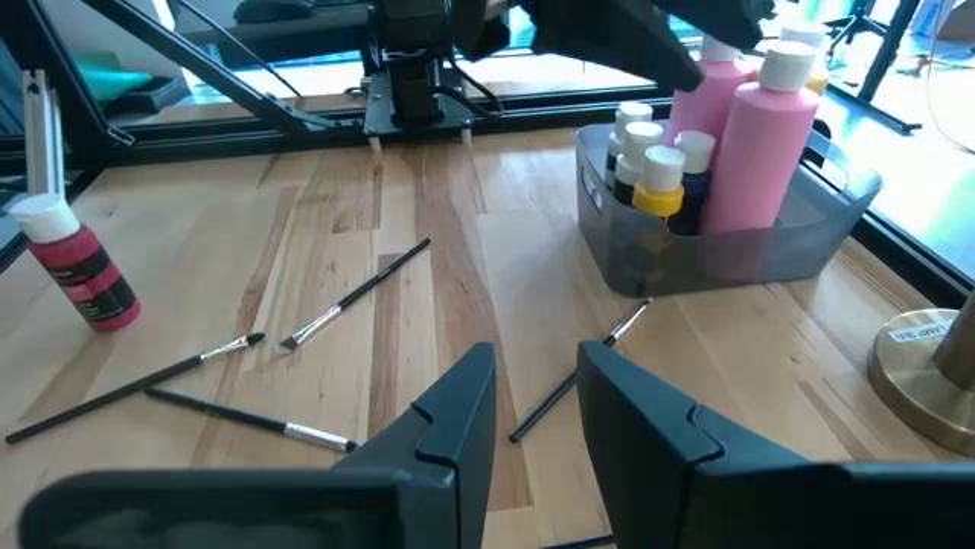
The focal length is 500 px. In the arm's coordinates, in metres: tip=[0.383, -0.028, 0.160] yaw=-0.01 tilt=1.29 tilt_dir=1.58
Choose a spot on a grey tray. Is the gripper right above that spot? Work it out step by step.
Grey tray: at (716, 244)
Spot straight below the gripper: below the image
Gap right in the image ≈ 0.134 m
Gap up in the image ≈ 0.208 m
Image right, in the arm's axes = (cos(yaw), sin(yaw)) = (cos(-0.01), sin(-0.01)) = (1.000, -0.010)
Image up, in the arm's axes = (-sin(yaw), cos(yaw)) = (0.010, 1.000)
Move = gap right · image right + gap up · image up = 0.134 · (1.000, -0.010) + 0.208 · (0.010, 1.000) = (0.136, 0.207) m
New position = tip + move = (0.383, -0.028) + (0.136, 0.207) = (0.519, 0.179) m
Distance to move = √(0.136² + 0.207²) = 0.248 m
Lined up (within 0.02 m)? 0.248 ≥ 0.02, so no
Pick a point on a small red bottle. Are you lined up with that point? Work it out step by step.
Small red bottle: at (79, 263)
Spot straight below the gripper: below the image
Gap right in the image ≈ -0.291 m
Gap up in the image ≈ 0.185 m
Image right, in the arm's axes = (cos(yaw), sin(yaw)) = (cos(-0.01), sin(-0.01)) = (1.000, -0.010)
Image up, in the arm's axes = (-sin(yaw), cos(yaw)) = (0.010, 1.000)
Move = gap right · image right + gap up · image up = -0.291 · (1.000, -0.010) + 0.185 · (0.010, 1.000) = (-0.289, 0.188) m
New position = tip + move = (0.383, -0.028) + (-0.289, 0.188) = (0.094, 0.160) m
Distance to move = √((-0.289)² + 0.188²) = 0.345 m
Lined up (within 0.02 m)? 0.345 ≥ 0.02, so no
